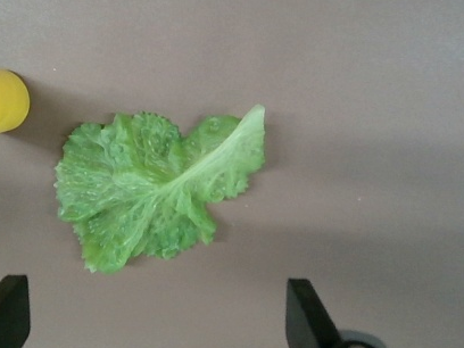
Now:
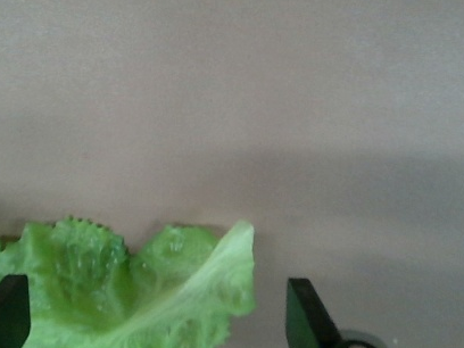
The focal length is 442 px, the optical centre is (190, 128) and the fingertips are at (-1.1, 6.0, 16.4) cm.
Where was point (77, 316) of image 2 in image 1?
[149, 173]
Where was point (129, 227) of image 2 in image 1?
[182, 119]
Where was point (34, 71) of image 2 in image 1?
[119, 12]
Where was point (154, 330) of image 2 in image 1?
[199, 180]
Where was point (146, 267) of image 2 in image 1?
[194, 144]
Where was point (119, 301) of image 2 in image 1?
[176, 163]
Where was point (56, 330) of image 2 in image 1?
[136, 180]
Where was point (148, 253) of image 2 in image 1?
[195, 133]
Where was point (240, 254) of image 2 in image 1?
[256, 125]
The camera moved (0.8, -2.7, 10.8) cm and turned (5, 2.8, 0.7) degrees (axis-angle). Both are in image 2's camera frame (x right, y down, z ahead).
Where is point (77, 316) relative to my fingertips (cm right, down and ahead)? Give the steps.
In image 1: (149, 173)
Lens distortion: small
With the camera's turn undone = (149, 173) rotated by (-5, -2.8, -0.7) degrees = (127, 213)
Parallax in y = 213 − 316 = -103 px
Pixels from centre = 213 − 128 = 85 px
Depth = (focal length × move down − pixels from centre × move ahead) / parallax = (442 × (-2.7) − 85 × 10.8) / (-103) = (-1193.4 − 918) / (-103) = -2111.4 / (-103) = 20.5 cm
Right of the camera = (x − centre x) × depth / focal length = (77 − 190) × 20.5 / 442 = -5.2 cm
Down from the camera = (y − centre y) × depth / focal length = (316 − 128) × 20.5 / 442 = 8.7 cm
Offset = (right, down, depth) − fingertips = (-5.2, 8.7, 20.5) − (-1.1, 6.0, 16.4) = (-4.1, 2.7, 4.1) cm
Between the fingers? no
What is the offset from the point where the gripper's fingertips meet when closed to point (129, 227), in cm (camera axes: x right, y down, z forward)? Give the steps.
In image 1: (182, 119)
Lens distortion: small
With the camera's turn undone = (182, 119) rotated by (-5, -2.8, -0.7) degrees = (160, 158)
Parallax in y = 158 − 227 = -69 px
Pixels from centre = 158 − 128 = 30 px
Depth = (focal length × move down − pixels from centre × move ahead) / parallax = (442 × (-2.7) − 30 × 10.8) / (-69) = (-1193.4 − 324) / (-69) = -1517.4 / (-69) = 22.0 cm
Right of the camera = (x − centre x) × depth / focal length = (129 − 190) × 22.0 / 442 = -3.0 cm
Down from the camera = (y − centre y) × depth / focal length = (227 − 128) × 22.0 / 442 = 4.9 cm
Offset = (right, down, depth) − fingertips = (-3.0, 4.9, 22.0) − (-1.1, 6.0, 16.4) = (-1.9, -1.1, 5.6) cm
Between the fingers? no
